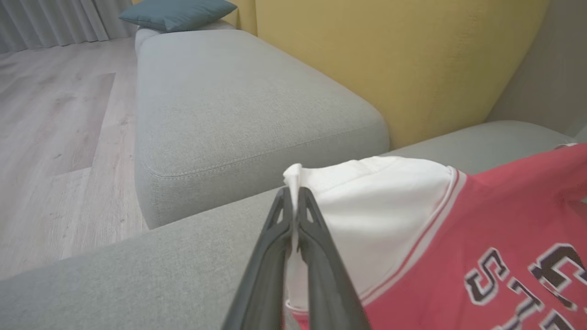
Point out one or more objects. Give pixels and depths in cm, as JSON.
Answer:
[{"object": "wooden floor", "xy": [55, 115], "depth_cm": 115.2}, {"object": "teal pillow", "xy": [179, 14], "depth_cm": 110.7}, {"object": "yellow backrest", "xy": [403, 60], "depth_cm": 50.8}]

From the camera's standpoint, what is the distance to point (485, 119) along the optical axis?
0.652 metres

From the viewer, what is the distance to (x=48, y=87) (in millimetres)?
1437

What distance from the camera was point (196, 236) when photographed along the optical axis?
0.790ft

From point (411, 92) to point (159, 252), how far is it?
1.885ft

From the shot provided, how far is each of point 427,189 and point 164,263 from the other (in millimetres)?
240

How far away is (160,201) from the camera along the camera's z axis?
1.216 ft

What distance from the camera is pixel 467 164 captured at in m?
0.336

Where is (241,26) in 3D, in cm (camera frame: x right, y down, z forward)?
(-32.4, -93.1, 137.6)

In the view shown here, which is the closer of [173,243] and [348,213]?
[348,213]

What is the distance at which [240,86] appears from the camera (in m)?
0.544

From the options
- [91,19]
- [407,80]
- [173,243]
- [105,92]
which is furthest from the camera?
[91,19]

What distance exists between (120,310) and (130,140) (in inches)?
40.84

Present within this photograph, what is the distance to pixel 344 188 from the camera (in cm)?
14.4

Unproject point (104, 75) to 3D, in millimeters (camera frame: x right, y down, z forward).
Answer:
(-1404, -745, 1606)

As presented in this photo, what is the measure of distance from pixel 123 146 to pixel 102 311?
1003 mm

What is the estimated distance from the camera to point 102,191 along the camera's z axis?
764mm

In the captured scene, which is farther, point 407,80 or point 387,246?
point 407,80
